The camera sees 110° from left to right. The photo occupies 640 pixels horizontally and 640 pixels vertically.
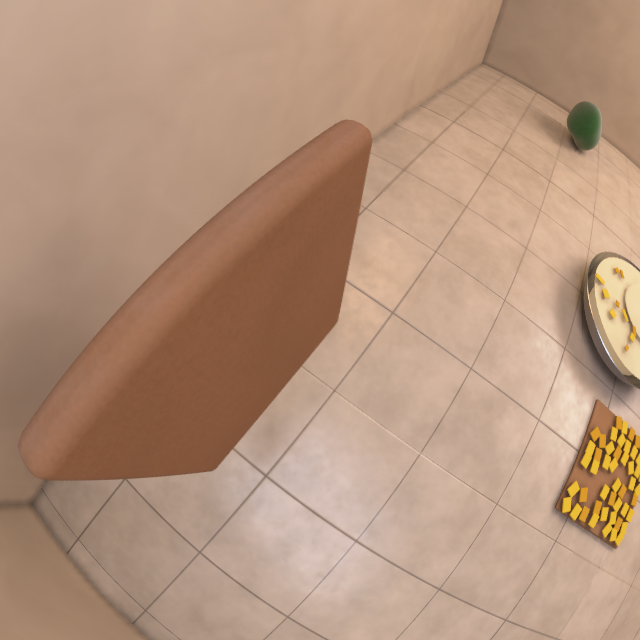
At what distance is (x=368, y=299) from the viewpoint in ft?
3.901

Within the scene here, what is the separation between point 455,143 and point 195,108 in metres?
1.523

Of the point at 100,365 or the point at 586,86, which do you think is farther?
the point at 586,86

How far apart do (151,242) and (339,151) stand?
2.303 ft

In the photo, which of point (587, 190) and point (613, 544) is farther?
point (587, 190)

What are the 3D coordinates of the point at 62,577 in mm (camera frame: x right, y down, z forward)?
(-861, 861, 631)

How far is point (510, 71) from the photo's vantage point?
213.8 cm

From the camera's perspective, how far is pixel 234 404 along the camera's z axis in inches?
19.44

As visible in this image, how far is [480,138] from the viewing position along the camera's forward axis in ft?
5.436

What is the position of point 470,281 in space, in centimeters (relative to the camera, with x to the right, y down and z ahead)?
(60.3, -15.4, 123.7)

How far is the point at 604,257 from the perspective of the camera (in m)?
1.215

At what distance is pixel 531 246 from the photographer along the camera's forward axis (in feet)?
4.375

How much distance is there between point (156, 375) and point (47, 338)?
0.679 metres

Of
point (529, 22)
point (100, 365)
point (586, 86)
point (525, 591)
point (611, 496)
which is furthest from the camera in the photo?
point (586, 86)

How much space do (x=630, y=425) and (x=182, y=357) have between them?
1.750 metres

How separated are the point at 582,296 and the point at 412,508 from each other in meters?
1.235

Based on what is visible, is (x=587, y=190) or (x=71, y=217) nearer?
(x=71, y=217)

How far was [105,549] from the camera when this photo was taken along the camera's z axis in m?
0.788

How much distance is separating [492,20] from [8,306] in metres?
3.528

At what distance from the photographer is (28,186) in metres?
0.417

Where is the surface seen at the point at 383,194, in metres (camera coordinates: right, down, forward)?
(0.284, -0.562, 1.402)

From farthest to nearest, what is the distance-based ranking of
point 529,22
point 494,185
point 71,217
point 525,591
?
point 529,22 > point 494,185 > point 525,591 > point 71,217

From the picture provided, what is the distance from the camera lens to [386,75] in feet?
4.014
